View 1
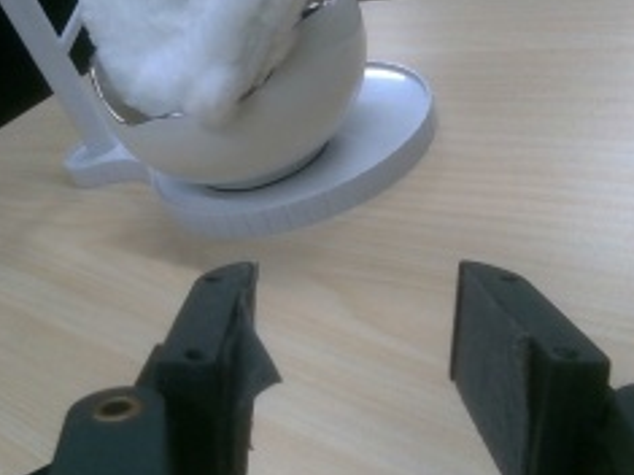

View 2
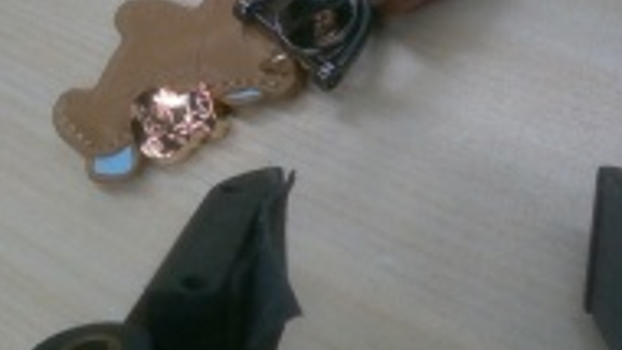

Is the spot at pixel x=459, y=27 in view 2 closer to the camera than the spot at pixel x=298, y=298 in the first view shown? Yes.
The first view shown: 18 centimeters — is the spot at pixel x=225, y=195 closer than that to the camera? No.
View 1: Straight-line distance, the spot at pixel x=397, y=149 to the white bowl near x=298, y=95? About 6.2 centimeters.
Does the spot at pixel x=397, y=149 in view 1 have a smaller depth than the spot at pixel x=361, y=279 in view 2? No.
